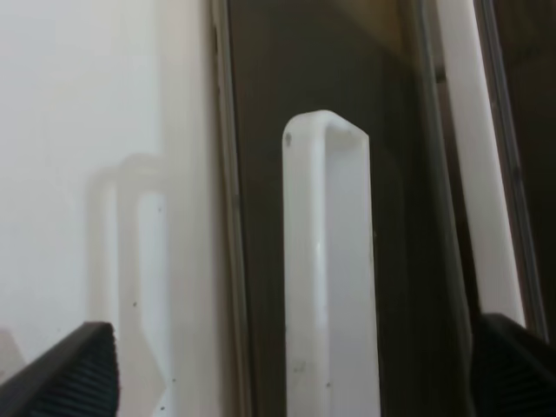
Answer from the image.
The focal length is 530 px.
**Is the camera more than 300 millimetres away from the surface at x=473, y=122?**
no

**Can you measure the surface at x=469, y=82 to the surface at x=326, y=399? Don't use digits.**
one hundred millimetres

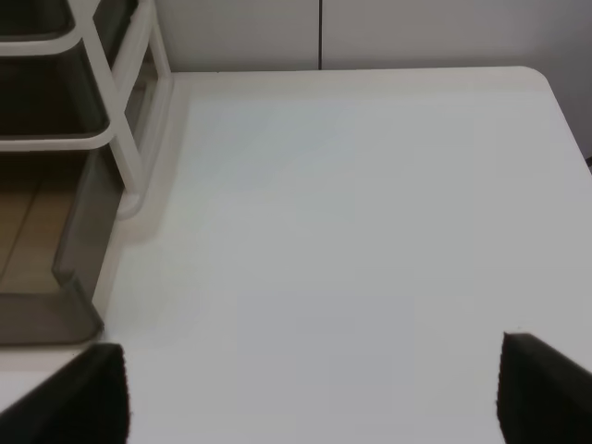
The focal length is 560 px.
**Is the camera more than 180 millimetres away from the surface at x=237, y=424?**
yes

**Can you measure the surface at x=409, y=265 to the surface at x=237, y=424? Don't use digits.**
two hundred five millimetres

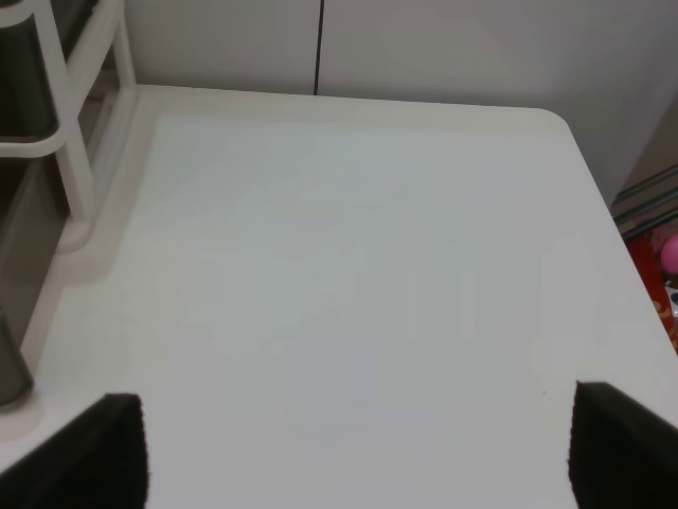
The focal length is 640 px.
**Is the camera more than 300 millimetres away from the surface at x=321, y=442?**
yes

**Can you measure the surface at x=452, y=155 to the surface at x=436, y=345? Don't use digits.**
two hundred forty-two millimetres

